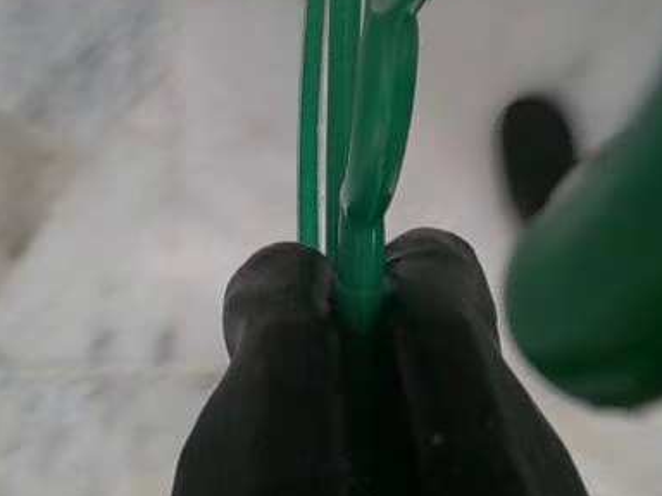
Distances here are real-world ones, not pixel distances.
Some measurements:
What's the straight distance from the spot at (561, 133) over to the spot at (119, 267)?
=> The direct distance between the spot at (561, 133) and the spot at (119, 267) works out to 44.6 cm.
From where the camera stands, is the spot at (561, 133) or the spot at (90, 336) closer?
=> Of the spot at (561, 133) and the spot at (90, 336), nearest the camera position is the spot at (561, 133).
depth of the spot at (64, 64)
=> The z-distance from the camera to the spot at (64, 64) is 66.7 cm.
How far are the spot at (90, 336) and the spot at (150, 61) from each other?
=> The vector from the spot at (90, 336) to the spot at (150, 61) has a length of 29.8 cm.
How far does the spot at (224, 121) lie from the point of view of this shot?
=> The spot at (224, 121) has a depth from the camera of 64.6 cm.
Let me know the depth of the spot at (119, 267).
=> The distance between the lens and the spot at (119, 267) is 70.0 cm.
How far off is the spot at (150, 61) from whoever took this picture?
=> The spot at (150, 61) lies at roughly 64.5 cm from the camera.
